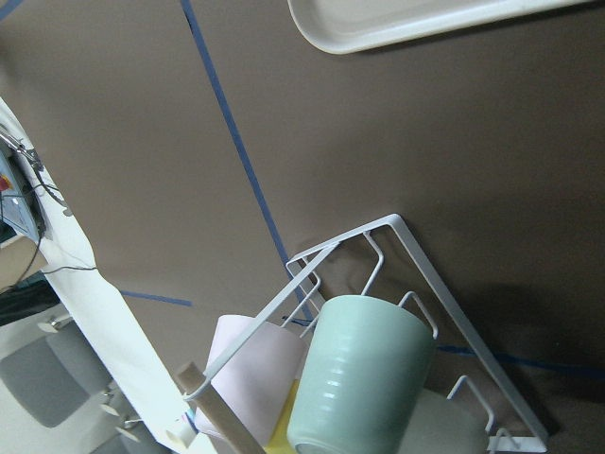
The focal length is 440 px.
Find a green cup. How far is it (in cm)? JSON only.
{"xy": [371, 352], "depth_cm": 24.1}
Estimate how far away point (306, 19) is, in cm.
28.0
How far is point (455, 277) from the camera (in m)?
0.324
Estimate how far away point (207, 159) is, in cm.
41.8
